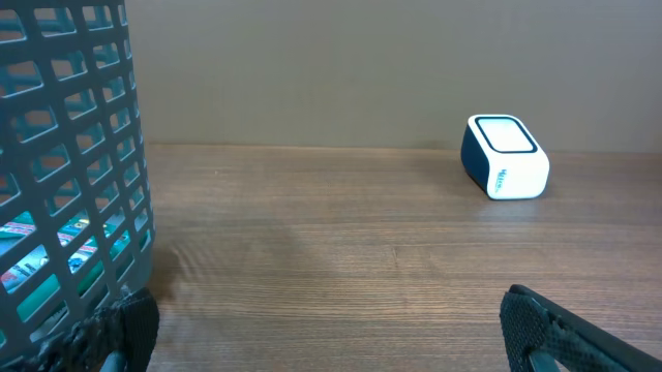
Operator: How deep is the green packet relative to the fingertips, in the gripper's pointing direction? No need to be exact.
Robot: roughly 7 cm
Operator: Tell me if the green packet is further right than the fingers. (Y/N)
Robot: N
